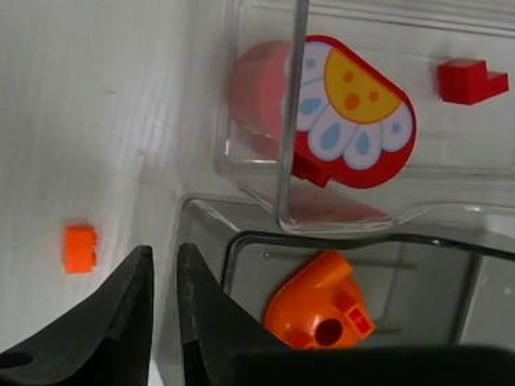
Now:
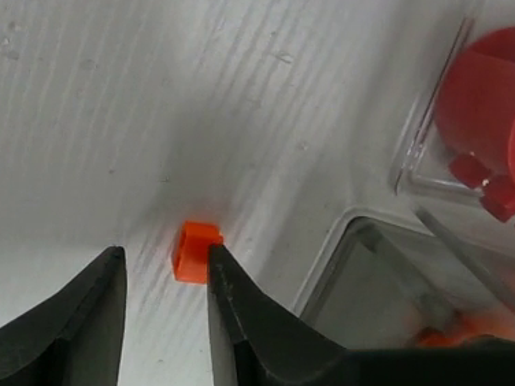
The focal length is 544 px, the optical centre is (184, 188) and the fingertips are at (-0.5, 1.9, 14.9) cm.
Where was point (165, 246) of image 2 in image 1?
[52, 247]
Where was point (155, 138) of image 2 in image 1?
[27, 165]
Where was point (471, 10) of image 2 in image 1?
[232, 36]
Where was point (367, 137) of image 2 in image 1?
[188, 138]
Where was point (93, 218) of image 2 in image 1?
out of view
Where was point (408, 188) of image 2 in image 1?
[228, 170]
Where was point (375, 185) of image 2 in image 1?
[202, 172]
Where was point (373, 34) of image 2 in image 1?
[170, 64]
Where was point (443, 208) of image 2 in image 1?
[257, 180]
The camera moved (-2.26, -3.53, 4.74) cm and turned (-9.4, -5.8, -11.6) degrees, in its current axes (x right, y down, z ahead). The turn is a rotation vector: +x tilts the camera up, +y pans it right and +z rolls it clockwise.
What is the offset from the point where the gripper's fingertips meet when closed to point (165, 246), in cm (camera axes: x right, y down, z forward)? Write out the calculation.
Same point in image 1: (52, 247)
Lens distortion: small
Without the rotation = (52, 247) rotated by (9.4, 5.8, 11.6) degrees = (109, 136)
Disparity in y = 136 - 246 = -110 px
Pixels from centre = 136 - 188 = -52 px
Depth = (focal length · move down - pixels from centre · move ahead) / disparity = (544 · (-3.53) - (-52) · 4.74) / (-110) = (-1920.32 - (-246.48)) / (-110) = -1673.84 / (-110) = 15.2 cm
Right of the camera = (x - centre x) · depth / focal length = (165 - 184) · 15.2 / 544 = -0.5 cm
Down from the camera = (y - centre y) · depth / focal length = (246 - 188) · 15.2 / 544 = 1.6 cm
Offset = (right, down, depth) - fingertips = (-0.5, 1.6, 15.2) - (-0.5, 1.9, 14.9) = (0.0, -0.3, 0.3) cm
Between the fingers? yes
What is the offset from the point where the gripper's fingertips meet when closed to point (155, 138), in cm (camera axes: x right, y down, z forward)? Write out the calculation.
Same point in image 1: (27, 165)
Lens distortion: small
Without the rotation = (27, 165) rotated by (9.4, 5.8, 11.6) degrees = (99, 50)
Disparity in y = 50 - 138 = -88 px
Pixels from centre = 50 - 188 = -138 px
Depth = (focal length · move down - pixels from centre · move ahead) / disparity = (544 · (-3.53) - (-138) · 4.74) / (-88) = (-1920.32 - (-654.12)) / (-88) = -1266.2 / (-88) = 14.4 cm
Right of the camera = (x - centre x) · depth / focal length = (155 - 184) · 14.4 / 544 = -0.8 cm
Down from the camera = (y - centre y) · depth / focal length = (138 - 188) · 14.4 / 544 = -1.3 cm
Offset = (right, down, depth) - fingertips = (-0.8, -1.3, 14.4) - (-0.5, 1.9, 14.9) = (-0.3, -3.2, -0.5) cm
Between the fingers? no
